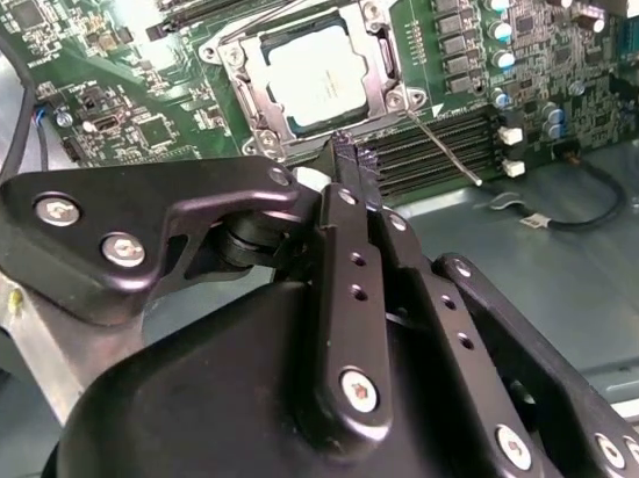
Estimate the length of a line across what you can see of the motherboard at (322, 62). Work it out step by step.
Real span ≈ 30.3 cm
Edge pixels: (28, 62), (626, 62)
Span in pixels = 626 − 28 = 598 px
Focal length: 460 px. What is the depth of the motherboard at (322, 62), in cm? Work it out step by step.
Distance = focal length × real span / span in pixels = 460 × 30.3 / 598 = 23.3 cm
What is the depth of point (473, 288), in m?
0.11
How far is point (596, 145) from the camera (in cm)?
25.9
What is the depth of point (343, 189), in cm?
12.2
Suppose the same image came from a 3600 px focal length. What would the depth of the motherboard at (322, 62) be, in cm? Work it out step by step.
Distance = focal length × real span / span in pixels = 3600 × 30.3 / 598 = 182.4 cm
